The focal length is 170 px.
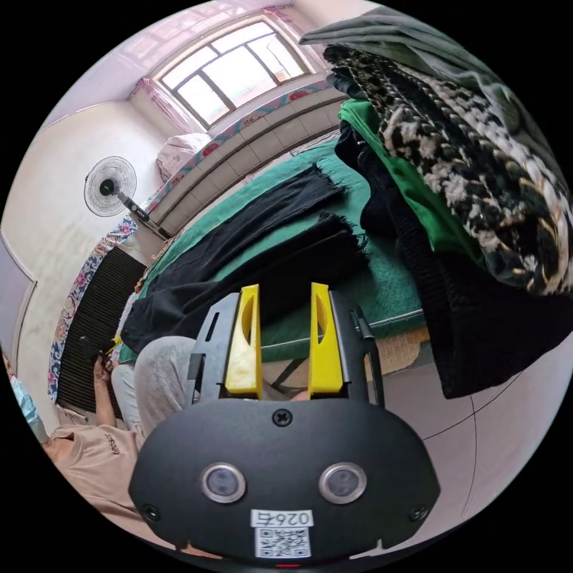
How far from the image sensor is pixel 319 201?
75.1cm

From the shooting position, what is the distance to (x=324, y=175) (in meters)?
0.882

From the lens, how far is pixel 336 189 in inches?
29.29
